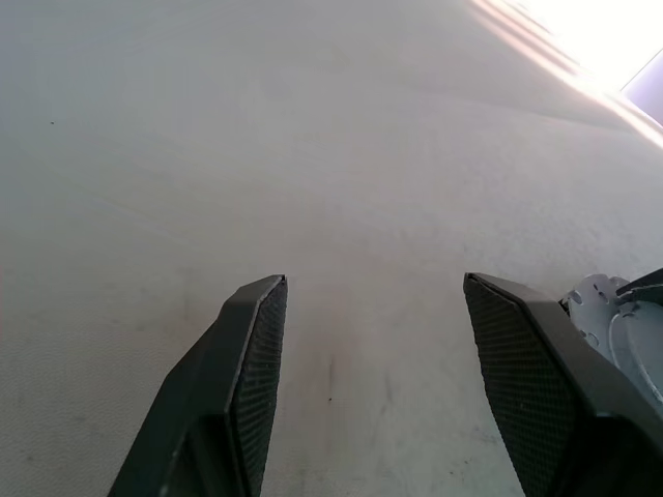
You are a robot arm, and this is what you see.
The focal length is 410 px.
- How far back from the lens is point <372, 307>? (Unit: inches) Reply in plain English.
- The depth of point <372, 307> is 5.3in.
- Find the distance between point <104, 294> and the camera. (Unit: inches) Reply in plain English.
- Measured from the camera, point <104, 294> is 4.2in away.
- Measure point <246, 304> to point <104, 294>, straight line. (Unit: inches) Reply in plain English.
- The segment joining point <246, 304> and point <104, 294> has a length of 2.1in.
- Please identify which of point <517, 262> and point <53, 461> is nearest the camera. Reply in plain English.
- Between point <517, 262> and point <53, 461>, the one closer to the camera is point <53, 461>.
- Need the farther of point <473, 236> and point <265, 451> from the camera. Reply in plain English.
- In terms of distance to the camera, between point <473, 236> and point <265, 451> the larger belongs to point <473, 236>.
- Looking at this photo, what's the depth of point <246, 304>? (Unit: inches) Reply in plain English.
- The depth of point <246, 304> is 3.0in.
